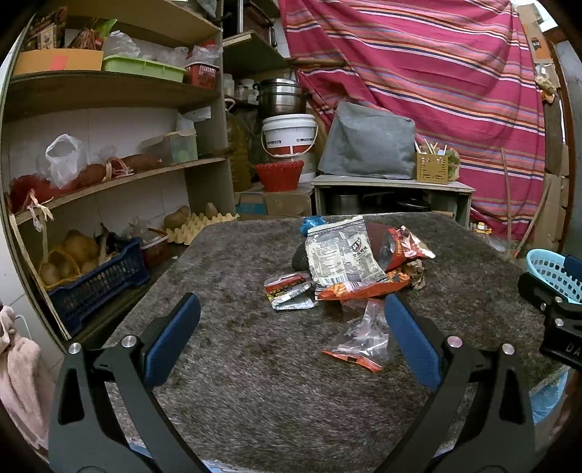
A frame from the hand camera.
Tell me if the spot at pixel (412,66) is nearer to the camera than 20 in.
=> No
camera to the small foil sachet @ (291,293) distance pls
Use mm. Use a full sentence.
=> The camera is separated from the small foil sachet @ (291,293) by 303 mm.
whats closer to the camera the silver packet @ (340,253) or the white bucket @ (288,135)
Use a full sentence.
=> For the silver packet @ (340,253) versus the white bucket @ (288,135), closer to the camera is the silver packet.
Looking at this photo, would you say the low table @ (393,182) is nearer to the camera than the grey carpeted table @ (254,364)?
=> No
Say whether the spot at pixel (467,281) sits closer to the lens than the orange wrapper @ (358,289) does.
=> No
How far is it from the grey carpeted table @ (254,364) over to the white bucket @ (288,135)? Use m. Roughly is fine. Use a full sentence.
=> Measured in 3D, the distance from the grey carpeted table @ (254,364) to the white bucket @ (288,135) is 1.09 m.
